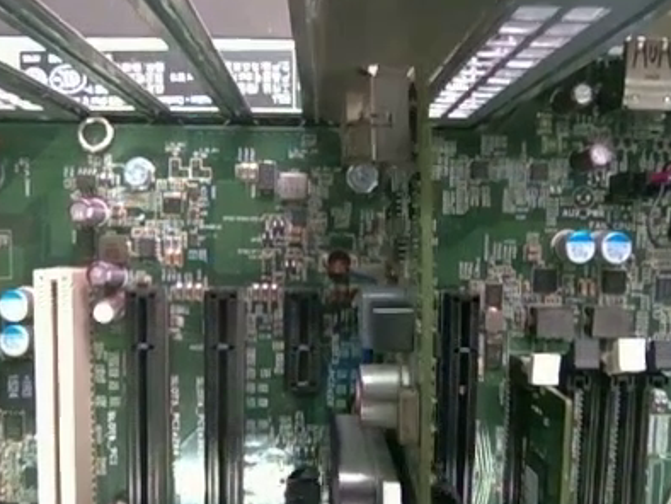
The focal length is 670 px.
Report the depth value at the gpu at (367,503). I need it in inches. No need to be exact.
4 inches

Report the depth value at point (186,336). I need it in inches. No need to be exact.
7 inches

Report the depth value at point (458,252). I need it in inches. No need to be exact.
7 inches

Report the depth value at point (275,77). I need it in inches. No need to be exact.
7 inches

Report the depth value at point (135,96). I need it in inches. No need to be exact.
6 inches

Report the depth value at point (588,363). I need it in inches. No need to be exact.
6 inches

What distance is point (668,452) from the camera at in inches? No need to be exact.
7 inches

